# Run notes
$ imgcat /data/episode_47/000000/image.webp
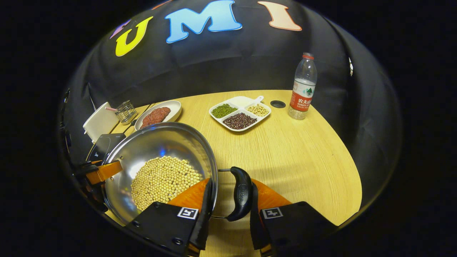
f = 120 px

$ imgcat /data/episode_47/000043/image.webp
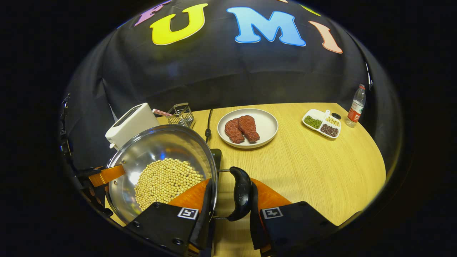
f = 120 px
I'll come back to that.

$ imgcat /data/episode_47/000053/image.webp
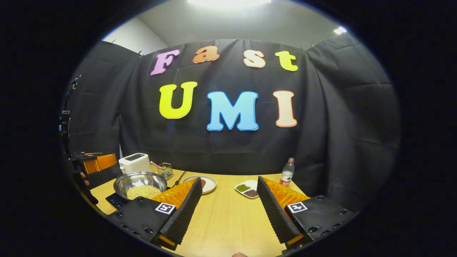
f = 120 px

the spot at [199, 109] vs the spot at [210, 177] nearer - The spot at [210, 177]
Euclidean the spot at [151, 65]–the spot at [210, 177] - 50.2 inches
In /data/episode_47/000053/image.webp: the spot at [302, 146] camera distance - 29.1 inches
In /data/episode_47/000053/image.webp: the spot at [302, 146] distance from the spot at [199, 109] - 32.8 inches
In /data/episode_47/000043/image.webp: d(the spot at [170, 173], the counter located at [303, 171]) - 12.2 inches
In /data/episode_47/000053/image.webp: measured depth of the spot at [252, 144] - 31.0 inches
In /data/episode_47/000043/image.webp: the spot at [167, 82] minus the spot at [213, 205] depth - 15.8 inches
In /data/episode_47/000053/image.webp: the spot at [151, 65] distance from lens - 30.1 inches
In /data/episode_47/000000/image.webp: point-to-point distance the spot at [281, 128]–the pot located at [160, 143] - 11.9 inches
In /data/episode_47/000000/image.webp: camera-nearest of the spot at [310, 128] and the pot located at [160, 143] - The pot located at [160, 143]
